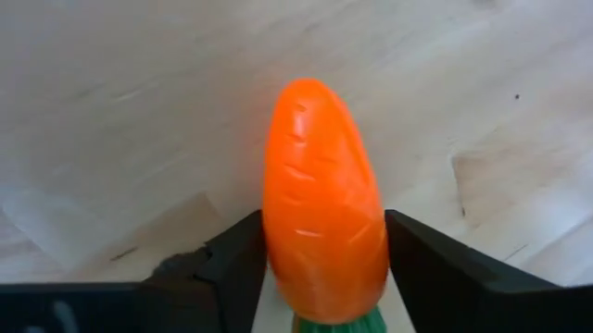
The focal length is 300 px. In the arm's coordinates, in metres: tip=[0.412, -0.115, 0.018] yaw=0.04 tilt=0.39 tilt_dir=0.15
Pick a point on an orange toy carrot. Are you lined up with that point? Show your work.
Orange toy carrot: pixel (321, 213)
Spot straight below the gripper: (326, 221)
Error right in the image ≈ -0.012 m
Error up in the image ≈ 0.015 m
Image right, in the arm's axes = (cos(yaw), sin(yaw)) = (cos(0.04), sin(0.04)) = (0.999, 0.040)
Image up, in the arm's axes = (-sin(yaw), cos(yaw)) = (-0.040, 0.999)
Move = error right × image right + error up × image up = -0.012 × (0.999, 0.040) + 0.015 × (-0.040, 0.999) = (-0.013, 0.015) m
Goal = tip + move = (0.412, -0.115) + (-0.013, 0.015) = (0.399, -0.100) m
Length of the move = √((-0.013)² + 0.015²) = 0.01985 m
Lined up (within 0.02 m)? 0.01985 < 0.02, so yes
